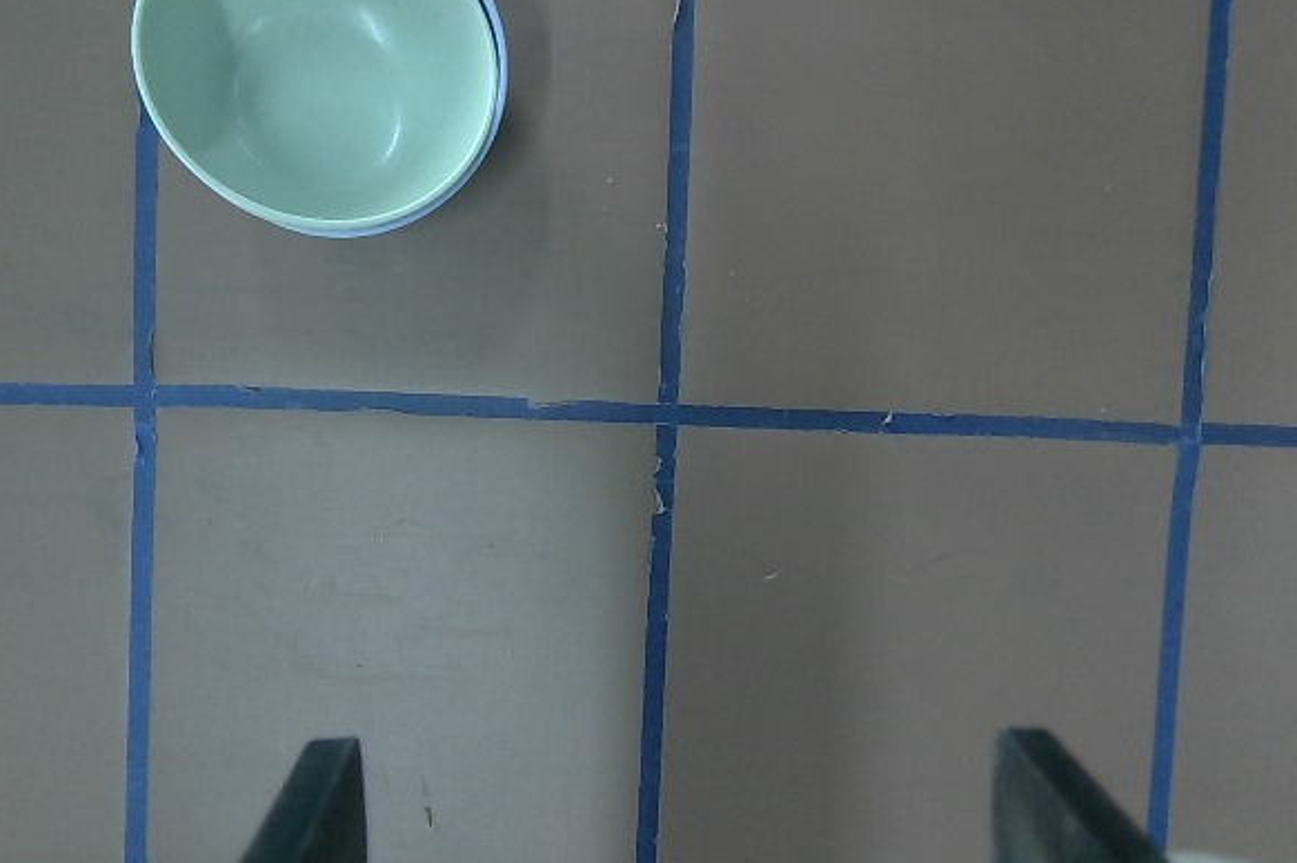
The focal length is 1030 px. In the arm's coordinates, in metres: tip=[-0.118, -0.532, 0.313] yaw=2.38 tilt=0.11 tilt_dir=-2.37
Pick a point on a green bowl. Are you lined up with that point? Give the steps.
Green bowl: at (312, 58)
Spot straight below the gripper: (622, 507)
Error right in the image ≈ -0.133 m
Error up in the image ≈ 0.205 m
Image right, in the arm's axes = (cos(yaw), sin(yaw)) = (cos(2.38), sin(2.38)) = (-0.724, 0.690)
Image up, in the arm's axes = (-sin(yaw), cos(yaw)) = (-0.690, -0.724)
Move = error right × image right + error up × image up = -0.133 × (-0.724, 0.690) + 0.205 × (-0.690, -0.724) = (-0.045, -0.240) m
Target = tip + move = (-0.118, -0.532) + (-0.045, -0.240) = (-0.163, -0.772) m
Distance to move = √((-0.045)² + (-0.240)²) = 0.244 m
Lined up (within 0.02 m)? 0.244 ≥ 0.02, so no
